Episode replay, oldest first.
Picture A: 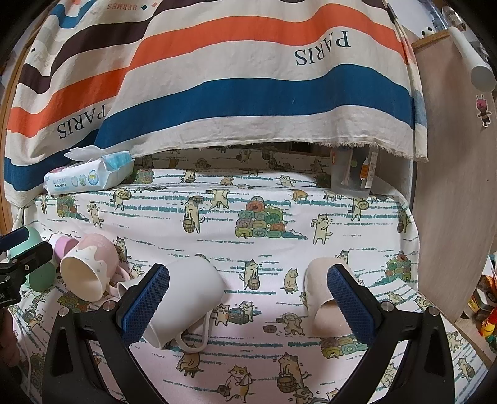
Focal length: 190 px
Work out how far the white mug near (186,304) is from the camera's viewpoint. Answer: 0.18 metres from the camera.
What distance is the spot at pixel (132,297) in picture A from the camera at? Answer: The depth is 0.07 metres.
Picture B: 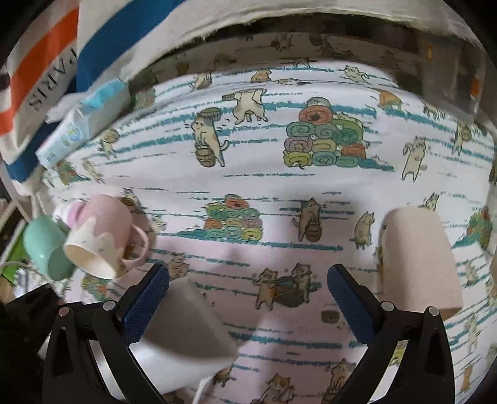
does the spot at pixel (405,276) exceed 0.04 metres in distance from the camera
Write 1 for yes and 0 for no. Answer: 1
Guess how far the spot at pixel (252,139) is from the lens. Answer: Maybe 0.15 metres.
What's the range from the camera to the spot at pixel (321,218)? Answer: 0.20 metres or so.
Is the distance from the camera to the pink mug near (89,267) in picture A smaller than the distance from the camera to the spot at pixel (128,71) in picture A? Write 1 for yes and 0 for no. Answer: 1
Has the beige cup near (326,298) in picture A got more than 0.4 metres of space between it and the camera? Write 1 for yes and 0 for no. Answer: 0
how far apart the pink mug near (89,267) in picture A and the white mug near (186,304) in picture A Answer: roughly 0.17 metres
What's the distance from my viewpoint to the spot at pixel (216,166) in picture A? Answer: 0.41 metres from the camera.
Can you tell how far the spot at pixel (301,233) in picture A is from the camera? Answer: It's roughly 0.29 metres from the lens.
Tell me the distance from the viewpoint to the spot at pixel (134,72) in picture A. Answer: Roughly 0.24 metres.
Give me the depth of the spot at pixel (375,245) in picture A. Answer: Maybe 0.30 metres.
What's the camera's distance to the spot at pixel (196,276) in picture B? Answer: That's 0.19 metres.
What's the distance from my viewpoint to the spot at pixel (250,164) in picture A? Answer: Approximately 0.42 metres.
